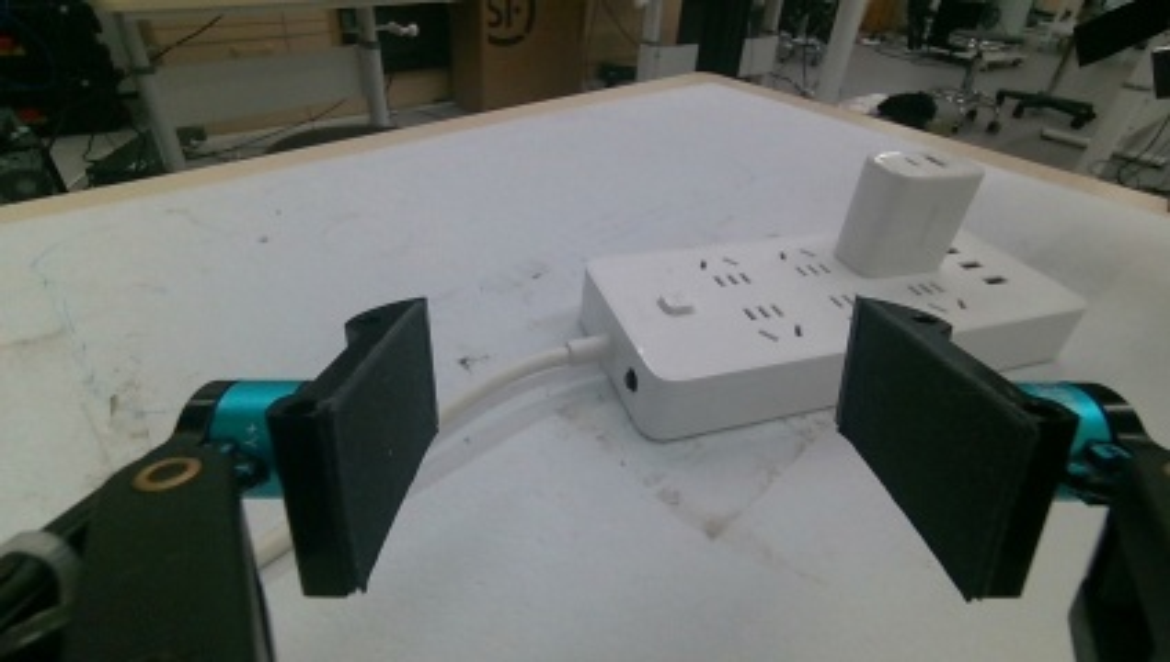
**Question:** Would you mind estimating how wide the charger is, in cm? Say it as you would aloud.
**Answer:** Five centimetres.

**Question:** How far from the camera would you say the charger is, in cm? Say it as you would aloud.
**Answer:** Twenty-five centimetres.

